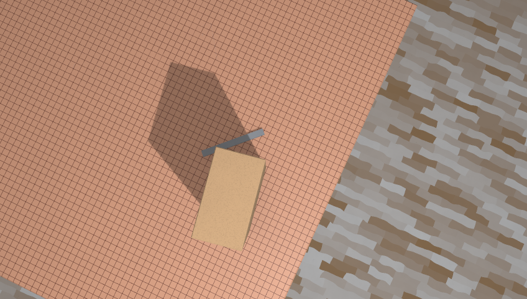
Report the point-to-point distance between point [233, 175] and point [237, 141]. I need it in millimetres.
About 199 millimeters
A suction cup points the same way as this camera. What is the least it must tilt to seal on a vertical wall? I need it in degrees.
About 85°
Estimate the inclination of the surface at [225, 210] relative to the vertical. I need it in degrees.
About 90°
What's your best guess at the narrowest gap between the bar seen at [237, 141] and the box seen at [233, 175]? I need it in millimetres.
About 17 millimeters
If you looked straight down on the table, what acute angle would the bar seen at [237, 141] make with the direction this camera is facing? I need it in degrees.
About 74°
